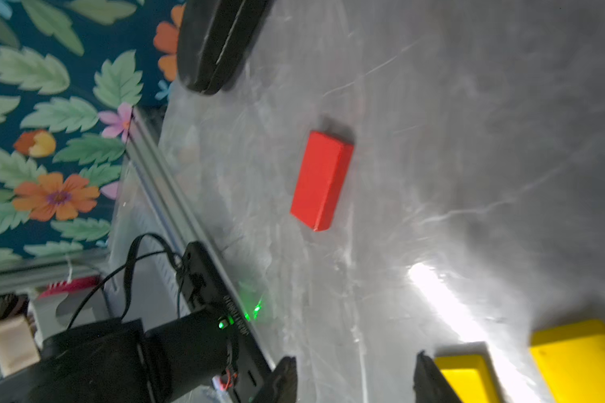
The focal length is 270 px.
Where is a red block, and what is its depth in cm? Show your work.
Pixel: (328, 154)
Edges: (307, 225), (332, 138)
Apparent size = sqrt((332 - 307)^2 + (225 - 138)^2) = 91 px
Physical size ≈ 5.7 cm
Distance from the camera = focal length * physical size / apparent size = 270 * 5.7 / 91 = 16.9 cm
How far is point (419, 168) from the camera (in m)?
0.154
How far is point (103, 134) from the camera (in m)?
0.370
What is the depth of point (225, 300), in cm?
26.7
